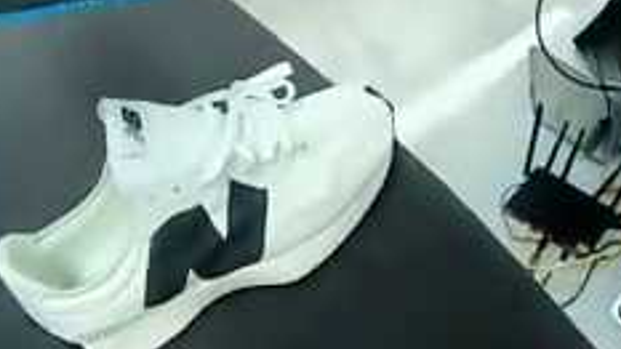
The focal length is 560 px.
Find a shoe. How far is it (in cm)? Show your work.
Position in the image: (233, 187)
Endpoints: (149, 104), (246, 289)
Size in pixels = sqrt((246 - 149)^2 + (289 - 104)^2) = 209 px
True size: about 13.9 cm
Distance = focal length * true size / size in pixels = 560 * 13.9 / 209 = 37.2 cm
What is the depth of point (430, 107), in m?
1.48
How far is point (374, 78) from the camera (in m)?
1.62
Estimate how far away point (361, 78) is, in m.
1.63
